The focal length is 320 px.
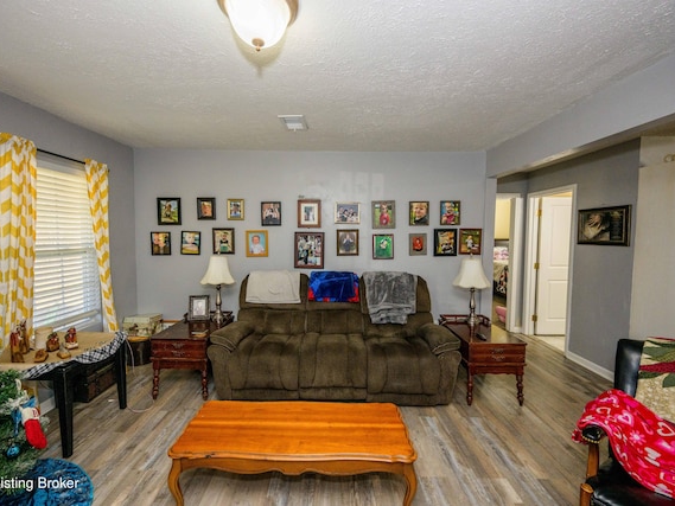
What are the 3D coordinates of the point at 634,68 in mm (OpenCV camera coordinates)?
(1720, -1078, 1920)

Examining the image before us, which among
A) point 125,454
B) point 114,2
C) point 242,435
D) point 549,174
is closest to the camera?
point 114,2

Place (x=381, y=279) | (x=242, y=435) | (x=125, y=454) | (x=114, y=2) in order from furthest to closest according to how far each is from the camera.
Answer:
1. (x=381, y=279)
2. (x=125, y=454)
3. (x=242, y=435)
4. (x=114, y=2)

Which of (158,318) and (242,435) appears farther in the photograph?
(158,318)

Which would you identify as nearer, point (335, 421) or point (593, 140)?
point (335, 421)

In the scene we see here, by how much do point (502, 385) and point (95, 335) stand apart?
367 cm

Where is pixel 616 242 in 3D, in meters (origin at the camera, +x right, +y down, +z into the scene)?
(2.78, -0.11, 3.30)

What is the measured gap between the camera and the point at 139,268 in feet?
12.1

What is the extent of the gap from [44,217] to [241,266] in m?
1.81

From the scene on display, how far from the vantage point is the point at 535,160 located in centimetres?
292

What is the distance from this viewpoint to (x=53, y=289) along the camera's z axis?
8.65 ft

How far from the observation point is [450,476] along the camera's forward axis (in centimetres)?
194

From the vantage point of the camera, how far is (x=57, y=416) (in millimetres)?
2436

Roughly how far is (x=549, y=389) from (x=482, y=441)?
1289 millimetres

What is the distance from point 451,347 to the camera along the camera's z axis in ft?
8.78

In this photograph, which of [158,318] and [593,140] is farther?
[158,318]

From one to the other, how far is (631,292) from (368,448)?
3100mm

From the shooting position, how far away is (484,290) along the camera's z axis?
3.80 meters

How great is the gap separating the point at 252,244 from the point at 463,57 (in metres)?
2.75

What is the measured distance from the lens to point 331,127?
286 cm

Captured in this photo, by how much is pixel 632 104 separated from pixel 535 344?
3314mm

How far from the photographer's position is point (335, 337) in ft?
10.1

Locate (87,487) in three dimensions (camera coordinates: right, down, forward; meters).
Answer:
(-1.06, 1.00, 1.30)
